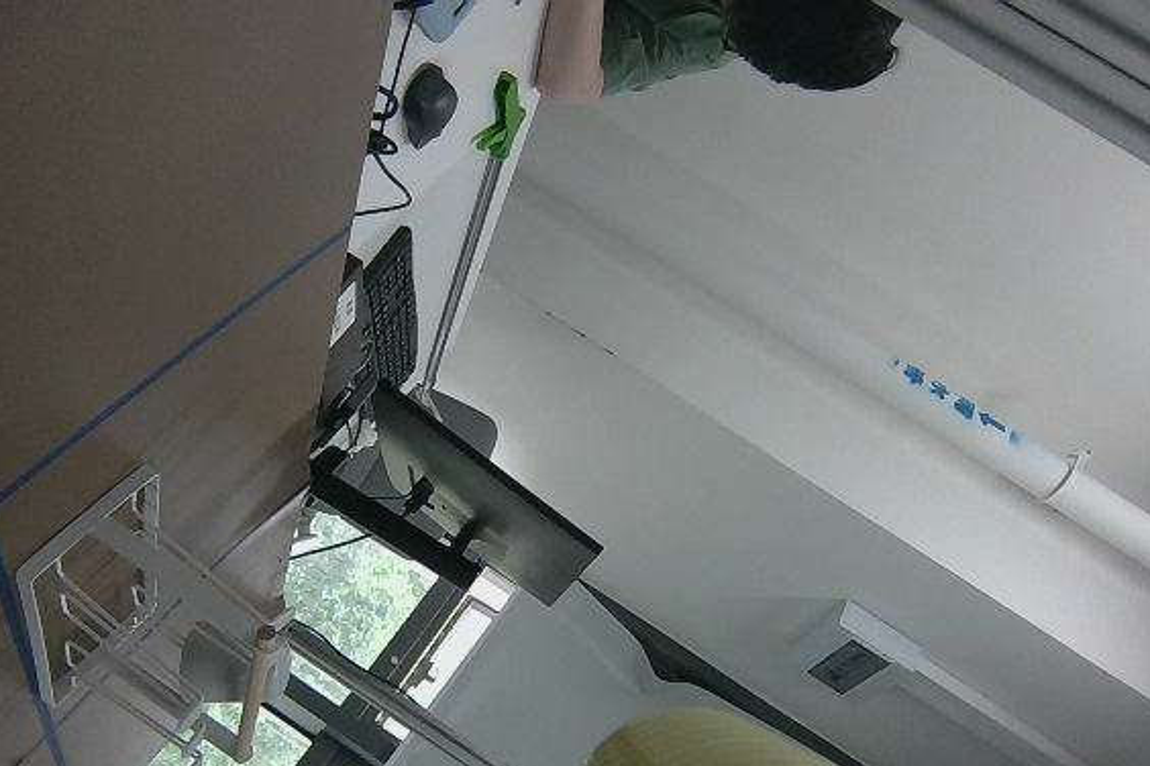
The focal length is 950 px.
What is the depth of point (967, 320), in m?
2.647
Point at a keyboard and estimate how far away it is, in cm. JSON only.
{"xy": [390, 280], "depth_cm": 126.8}
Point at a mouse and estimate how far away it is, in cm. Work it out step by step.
Pixel: (431, 96)
Endpoints: (405, 125), (449, 81)
Apparent size = √((449 − 405)² + (125 − 81)²) = 62 px
Actual size ≈ 6.6 cm
Distance = focal length × actual size / apparent size = 950 × 6.6 / 62 = 101.1 cm
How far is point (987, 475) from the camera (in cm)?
256.0
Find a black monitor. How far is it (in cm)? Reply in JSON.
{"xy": [494, 524], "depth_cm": 120.7}
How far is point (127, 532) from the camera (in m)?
0.704
